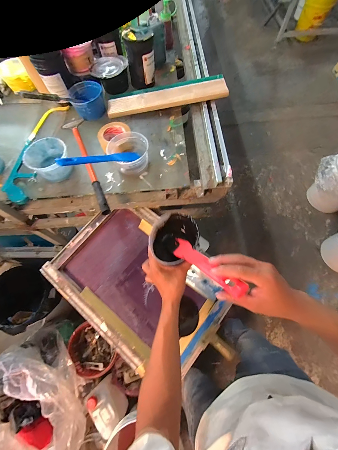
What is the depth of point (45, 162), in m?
0.599
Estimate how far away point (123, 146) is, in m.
0.602
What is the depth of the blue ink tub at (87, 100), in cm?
74.6
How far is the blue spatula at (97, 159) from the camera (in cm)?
56.2
